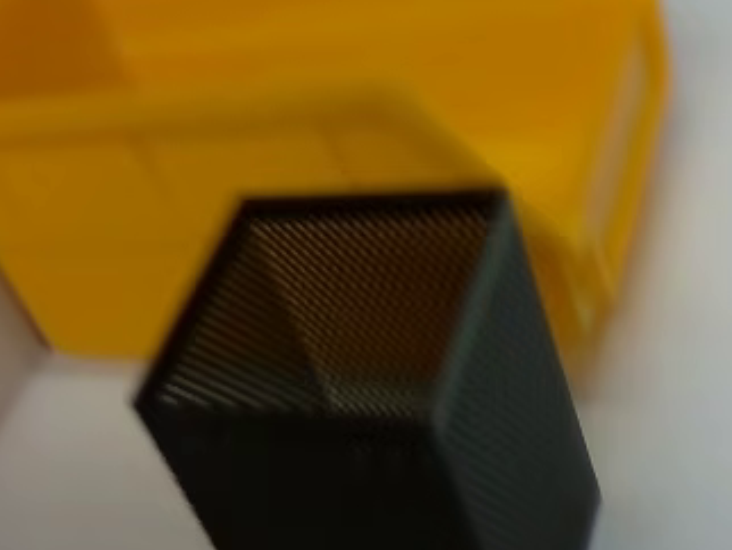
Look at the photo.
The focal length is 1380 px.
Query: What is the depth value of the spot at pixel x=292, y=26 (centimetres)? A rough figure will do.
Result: 51 cm.
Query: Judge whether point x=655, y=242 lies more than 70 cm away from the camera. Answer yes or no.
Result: No.
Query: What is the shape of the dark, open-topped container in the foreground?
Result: A rectangular, box-like shape
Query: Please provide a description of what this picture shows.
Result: The picture is a blurry close-up of a black, open-topped container with a finely ridged or mesh texture, positioned in front of a yellow-orange plastic bin on a pale surface.
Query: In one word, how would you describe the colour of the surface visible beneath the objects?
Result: White
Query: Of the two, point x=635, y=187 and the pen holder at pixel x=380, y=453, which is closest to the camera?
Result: The pen holder at pixel x=380, y=453.
